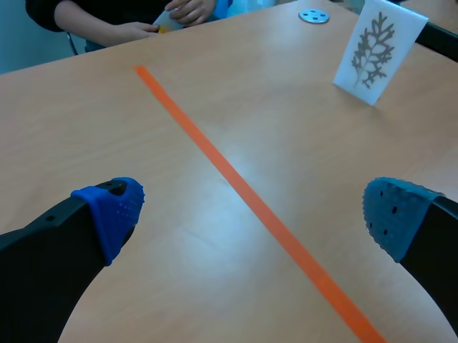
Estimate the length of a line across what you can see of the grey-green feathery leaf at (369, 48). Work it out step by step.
Physical span ≈ 5.7 cm
Edge pixels: (357, 45), (392, 56)
Apparent span = √((392 − 357)² + (56 − 45)²) = 37 px
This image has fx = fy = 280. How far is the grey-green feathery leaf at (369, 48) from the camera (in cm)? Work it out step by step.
Depth = focal length × physical span / apparent span = 280 × 5.7 / 37 = 43.1 cm
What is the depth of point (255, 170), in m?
0.385
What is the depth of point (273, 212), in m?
0.347
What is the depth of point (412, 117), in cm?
47.8
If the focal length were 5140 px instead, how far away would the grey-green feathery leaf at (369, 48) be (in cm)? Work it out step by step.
Depth = focal length × physical span / apparent span = 5140 × 5.7 / 37 = 791.8 cm
